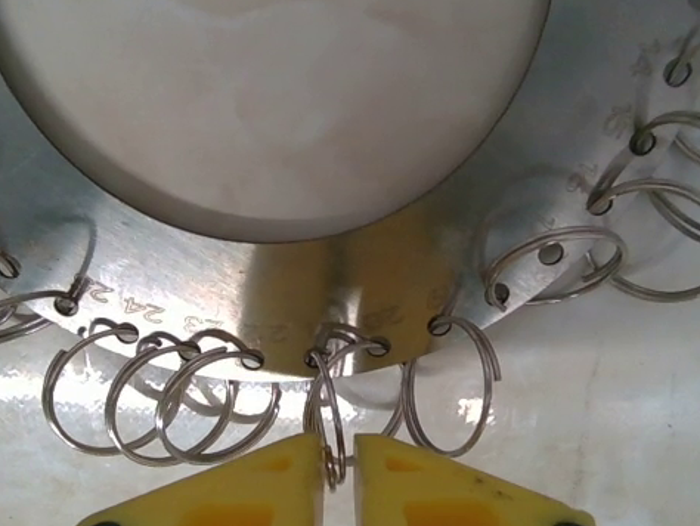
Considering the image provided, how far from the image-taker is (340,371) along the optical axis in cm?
10.9

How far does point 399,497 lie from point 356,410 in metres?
0.044

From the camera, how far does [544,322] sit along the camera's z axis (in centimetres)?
10.9

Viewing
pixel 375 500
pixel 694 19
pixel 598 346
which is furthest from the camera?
pixel 598 346

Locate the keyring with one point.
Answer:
(251, 359)

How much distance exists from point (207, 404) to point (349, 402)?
2.8 cm

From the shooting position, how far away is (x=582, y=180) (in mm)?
98

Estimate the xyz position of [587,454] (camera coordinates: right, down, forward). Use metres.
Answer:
(0.048, 0.039, 0.120)

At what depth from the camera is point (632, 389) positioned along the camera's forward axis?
114 mm

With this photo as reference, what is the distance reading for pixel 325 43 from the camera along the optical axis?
9.0 centimetres

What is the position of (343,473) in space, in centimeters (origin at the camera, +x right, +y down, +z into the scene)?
(-0.1, 4.2, 11.8)

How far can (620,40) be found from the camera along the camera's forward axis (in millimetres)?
91

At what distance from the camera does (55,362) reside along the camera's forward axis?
0.110 meters

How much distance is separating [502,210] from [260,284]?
0.144 feet

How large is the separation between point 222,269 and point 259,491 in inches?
1.67

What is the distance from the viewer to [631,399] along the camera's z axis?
0.115m

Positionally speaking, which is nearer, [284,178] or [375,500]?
[375,500]

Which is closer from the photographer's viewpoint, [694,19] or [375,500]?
[375,500]
